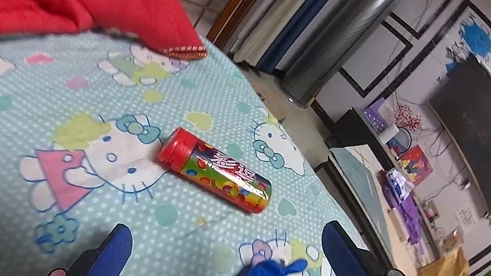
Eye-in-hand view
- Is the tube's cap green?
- No, the cap is red.
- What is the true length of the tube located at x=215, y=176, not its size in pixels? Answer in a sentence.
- The longest measurement of the tube located at x=215, y=176 is around 9.7 cm.
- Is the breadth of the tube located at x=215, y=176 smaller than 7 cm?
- Yes
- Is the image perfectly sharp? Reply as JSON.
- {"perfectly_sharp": false}
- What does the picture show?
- A colourful tube with a red cap lies on a light blue Hello Kitty-patterned cloth, with a cluttered room behind it.
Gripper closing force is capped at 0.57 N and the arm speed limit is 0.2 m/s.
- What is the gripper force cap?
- The gripper closing force is capped at 0.57 N.
